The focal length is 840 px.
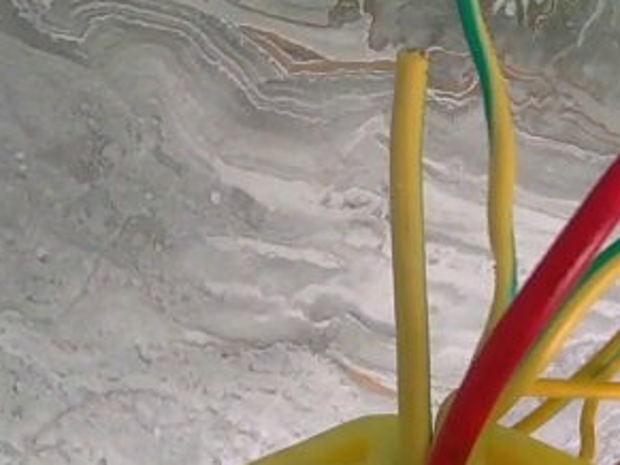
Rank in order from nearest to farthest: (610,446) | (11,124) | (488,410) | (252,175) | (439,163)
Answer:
(488,410), (11,124), (252,175), (439,163), (610,446)

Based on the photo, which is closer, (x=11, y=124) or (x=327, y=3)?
(x=11, y=124)

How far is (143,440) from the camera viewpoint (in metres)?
0.182

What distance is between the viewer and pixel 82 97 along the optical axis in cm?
17.6

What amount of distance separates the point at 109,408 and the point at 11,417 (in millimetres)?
18

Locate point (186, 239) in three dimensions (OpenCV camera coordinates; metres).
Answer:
(-0.026, 0.001, 0.186)

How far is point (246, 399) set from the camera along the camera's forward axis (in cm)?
19.2

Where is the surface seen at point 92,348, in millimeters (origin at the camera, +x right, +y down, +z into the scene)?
(-43, 23, 177)

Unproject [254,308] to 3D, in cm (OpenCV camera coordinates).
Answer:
(-1.2, 1.7, 19.3)

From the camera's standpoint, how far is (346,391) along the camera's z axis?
0.668 feet

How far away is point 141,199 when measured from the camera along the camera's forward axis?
182 mm

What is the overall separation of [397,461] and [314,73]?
0.134m

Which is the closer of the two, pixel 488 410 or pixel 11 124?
pixel 488 410

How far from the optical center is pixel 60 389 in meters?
0.175

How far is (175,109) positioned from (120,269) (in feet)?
0.118

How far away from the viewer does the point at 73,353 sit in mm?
176

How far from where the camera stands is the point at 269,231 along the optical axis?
195 mm

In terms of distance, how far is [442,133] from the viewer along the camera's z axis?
0.708 feet

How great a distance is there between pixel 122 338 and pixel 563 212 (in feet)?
0.416

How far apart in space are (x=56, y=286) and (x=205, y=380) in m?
0.038

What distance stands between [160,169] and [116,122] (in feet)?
0.044

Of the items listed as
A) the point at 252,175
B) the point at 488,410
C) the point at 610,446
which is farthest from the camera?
the point at 610,446
